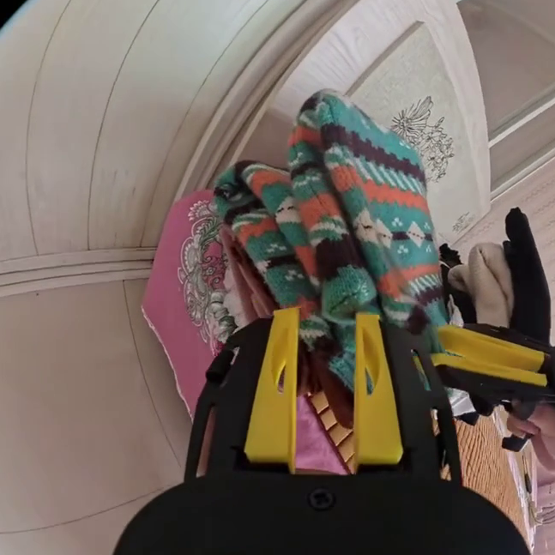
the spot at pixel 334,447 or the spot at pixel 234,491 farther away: spot at pixel 334,447
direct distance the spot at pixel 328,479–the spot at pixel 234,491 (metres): 0.023
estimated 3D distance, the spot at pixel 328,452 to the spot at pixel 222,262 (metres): 0.316
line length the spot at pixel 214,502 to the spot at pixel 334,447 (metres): 0.254
